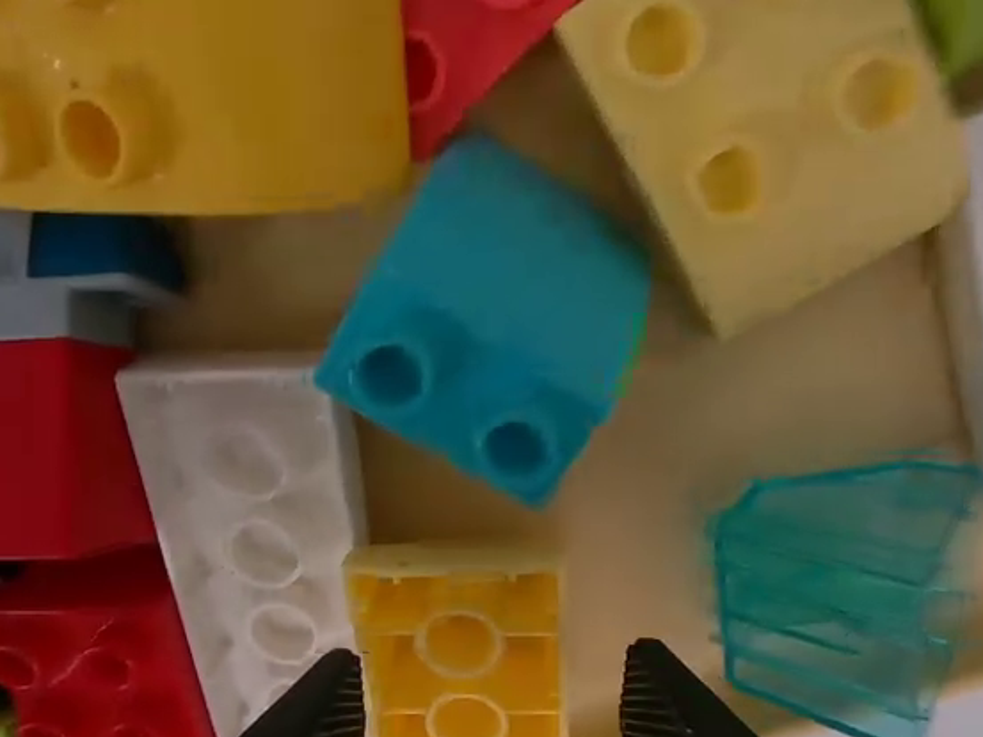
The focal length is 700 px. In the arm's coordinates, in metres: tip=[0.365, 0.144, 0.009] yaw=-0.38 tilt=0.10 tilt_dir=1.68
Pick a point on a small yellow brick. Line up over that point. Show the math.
Small yellow brick: at (463, 682)
Spot straight below the gripper: (498, 627)
Gap right in the picture ≈ -0.006 m
Gap up in the picture ≈ -0.011 m
Picture right, in the arm's axes = (cos(yaw), sin(yaw)) = (cos(-0.38), sin(-0.38)) = (0.929, -0.371)
Picture up, in the arm's axes = (-sin(yaw), cos(yaw)) = (0.371, 0.929)
Move = gap right × picture right + gap up × picture up = -0.006 × (0.929, -0.371) + (-0.011) × (0.371, 0.929) = (-0.010, -0.008) m
Goal = tip + move = (0.365, 0.144) + (-0.010, -0.008) = (0.355, 0.136) m
Length of the move = √((-0.010)² + (-0.008)²) = 0.013 m
Already lined up (within 0.02 m)? 0.013 < 0.02, so yes
